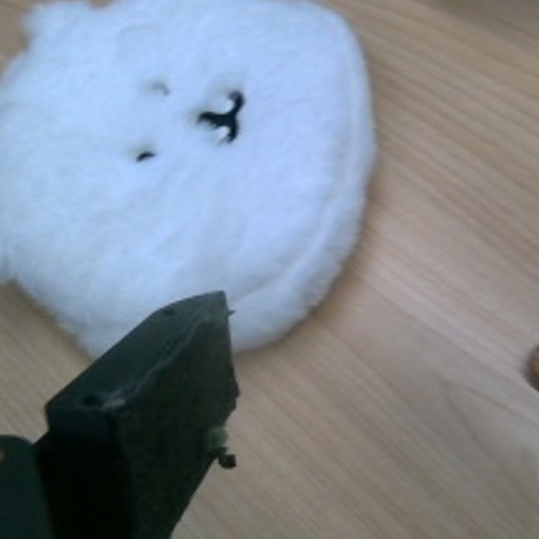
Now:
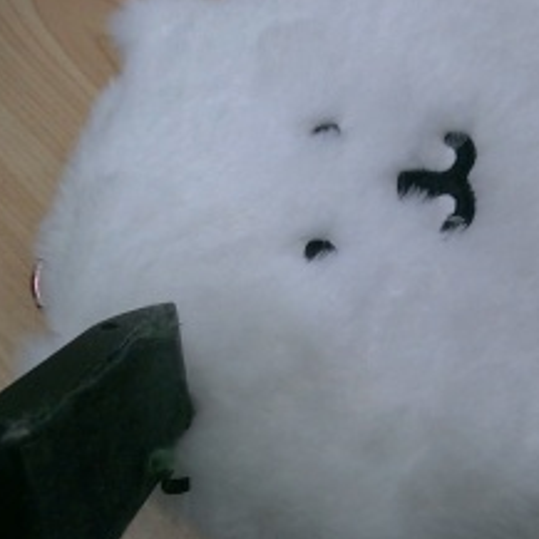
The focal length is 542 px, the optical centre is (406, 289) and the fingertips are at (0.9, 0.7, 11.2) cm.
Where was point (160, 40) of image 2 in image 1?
[54, 31]
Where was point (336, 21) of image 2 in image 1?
[169, 25]
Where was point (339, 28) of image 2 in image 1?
[170, 30]
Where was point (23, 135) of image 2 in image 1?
out of view
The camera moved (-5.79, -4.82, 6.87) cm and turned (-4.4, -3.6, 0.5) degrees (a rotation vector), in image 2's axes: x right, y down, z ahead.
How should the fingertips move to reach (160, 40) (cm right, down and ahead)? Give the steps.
In image 1: (54, 31)
Lens distortion: small
Corrected for the turn = (54, 31) rotated by (4.4, 3.6, -0.5) degrees = (86, -8)
Parallax in x = 86 - 160 = -74 px
Pixels from centre = 86 - 406 = -320 px
Depth = (focal length * move right - pixels from centre * move ahead) / parallax = (542 * (-5.79) - (-320) * 6.87) / (-74) = (-3138.18 - (-2198.4)) / (-74) = -939.78 / (-74) = 12.7 cm
Right of the camera = (x - centre x) * depth / focal length = (160 - 406) * 12.7 / 542 = -5.8 cm
Down from the camera = (y - centre y) * depth / focal length = (40 - 289) * 12.7 / 542 = -5.8 cm
From the fingertips = (right, down, depth) - fingertips = (-5.8, -5.8, 12.7) - (0.9, 0.7, 11.2) = (-6.7, -6.5, 1.5) cm
Would the fingertips close on that exact spot? no
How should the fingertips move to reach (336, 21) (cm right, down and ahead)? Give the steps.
In image 1: (169, 25)
Lens distortion: small
Corrected for the turn = (169, 25) rotated by (4.4, 3.6, -0.5) degrees = (197, -19)
Parallax in x = 197 - 336 = -139 px
Pixels from centre = 197 - 406 = -209 px
Depth = (focal length * move right - pixels from centre * move ahead) / parallax = (542 * (-5.79) - (-209) * 6.87) / (-139) = (-3138.18 - (-1435.83)) / (-139) = -1702.35 / (-139) = 12.2 cm
Right of the camera = (x - centre x) * depth / focal length = (336 - 406) * 12.2 / 542 = -1.6 cm
Down from the camera = (y - centre y) * depth / focal length = (21 - 289) * 12.2 / 542 = -6.0 cm
From the fingertips = (right, down, depth) - fingertips = (-1.6, -6.0, 12.2) - (0.9, 0.7, 11.2) = (-2.5, -6.7, 1.0) cm
Would the fingertips close on that exact spot? no
